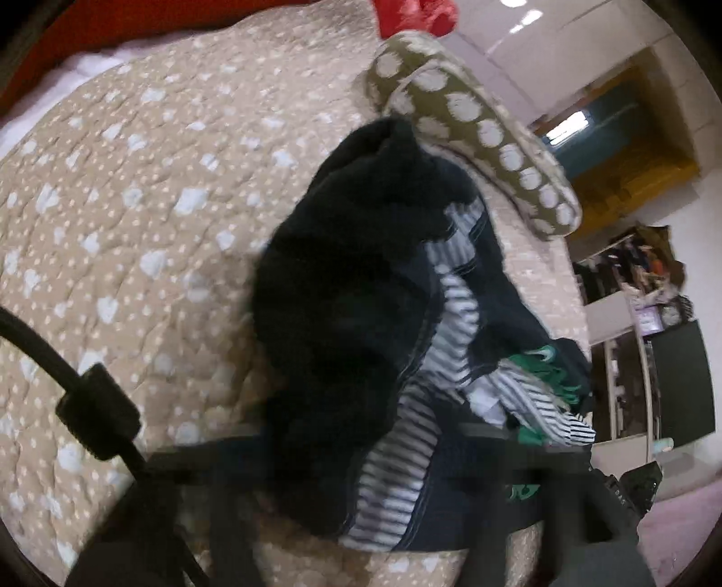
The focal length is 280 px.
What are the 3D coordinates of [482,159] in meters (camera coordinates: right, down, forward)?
(0.161, -0.189, 0.303)

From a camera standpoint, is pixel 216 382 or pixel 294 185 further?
pixel 294 185

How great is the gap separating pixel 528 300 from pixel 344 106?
1.006 feet

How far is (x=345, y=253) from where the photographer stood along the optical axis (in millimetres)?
85

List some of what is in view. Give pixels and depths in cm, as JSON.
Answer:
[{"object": "pillow", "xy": [474, 135], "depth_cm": 26.3}, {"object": "bed", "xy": [136, 203], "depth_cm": 9.8}, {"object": "pants", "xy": [361, 316], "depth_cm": 8.3}]

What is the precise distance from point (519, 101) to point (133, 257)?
7.403 feet

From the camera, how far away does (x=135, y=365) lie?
0.271ft

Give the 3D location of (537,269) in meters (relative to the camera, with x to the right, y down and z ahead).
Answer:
(0.269, -0.052, 0.354)

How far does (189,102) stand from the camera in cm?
12.6

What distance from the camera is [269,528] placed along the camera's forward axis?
85 mm

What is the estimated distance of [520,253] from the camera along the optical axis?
0.330 m

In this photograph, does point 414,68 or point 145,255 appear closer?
point 145,255

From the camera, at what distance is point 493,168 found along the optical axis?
312 mm

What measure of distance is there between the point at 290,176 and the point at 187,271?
3.44 inches

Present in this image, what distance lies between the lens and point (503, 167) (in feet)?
0.992

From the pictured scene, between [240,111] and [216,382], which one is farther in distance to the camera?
[240,111]

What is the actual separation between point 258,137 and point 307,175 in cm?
4.5

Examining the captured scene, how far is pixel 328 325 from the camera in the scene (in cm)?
8.6
